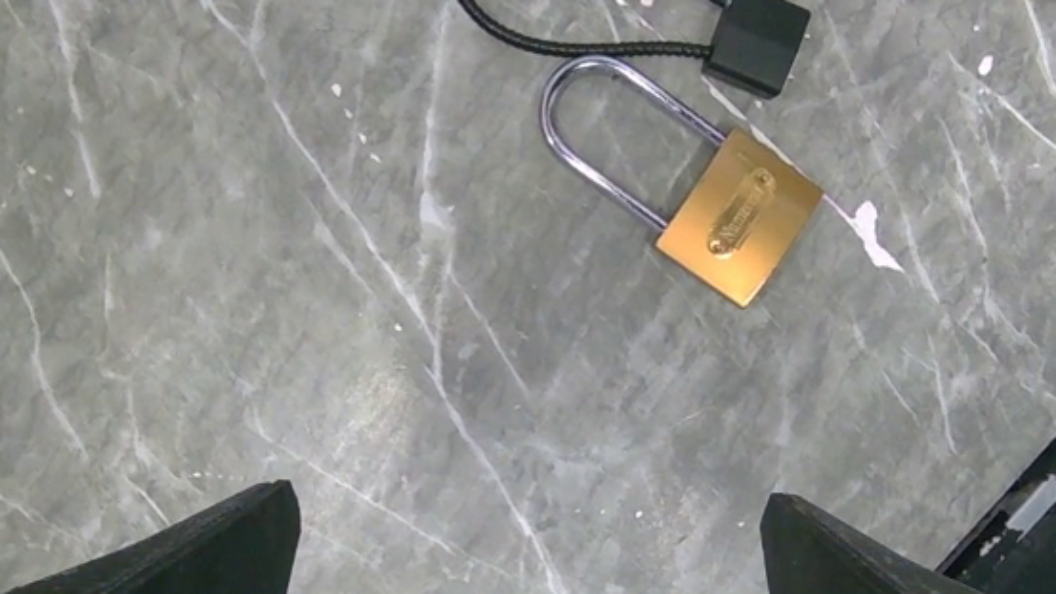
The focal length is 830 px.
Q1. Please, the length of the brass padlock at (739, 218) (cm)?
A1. 11.5 cm

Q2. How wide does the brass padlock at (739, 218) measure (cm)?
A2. 4.6 cm

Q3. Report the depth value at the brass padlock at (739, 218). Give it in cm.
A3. 32.3 cm

